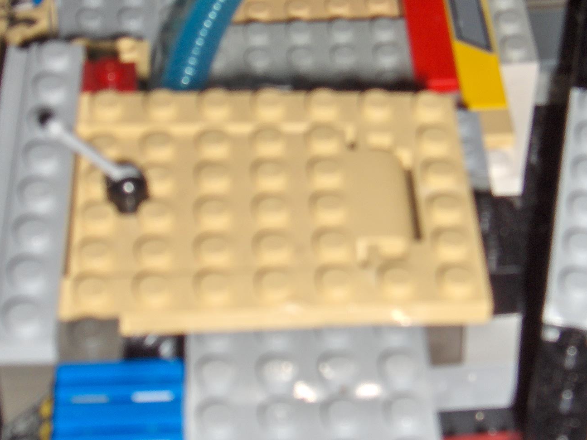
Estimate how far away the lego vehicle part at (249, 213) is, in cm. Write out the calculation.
Edges: (69, 223), (475, 210)
Actual size: about 5.7 cm
Apparent size = sqrt((475 - 69)^2 + (223 - 210)^2) = 406 px
Focal length: about 1650 px
Depth = focal length * actual size / apparent size = 1650 * 5.7 / 406 = 23.2 cm
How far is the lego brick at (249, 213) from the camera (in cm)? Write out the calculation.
Edges: (69, 221), (477, 221)
Actual size: about 5.7 cm
Apparent size = 477 - 69 = 408 px
Depth = focal length * actual size / apparent size = 1650 * 5.7 / 408 = 23.1 cm
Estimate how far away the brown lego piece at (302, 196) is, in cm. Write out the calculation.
Edges: (70, 214), (474, 201)
Actual size: about 5.7 cm
Apparent size = sqrt((474 - 70)^2 + (214 - 201)^2) = 404 px
Depth = focal length * actual size / apparent size = 1650 * 5.7 / 404 = 23.3 cm
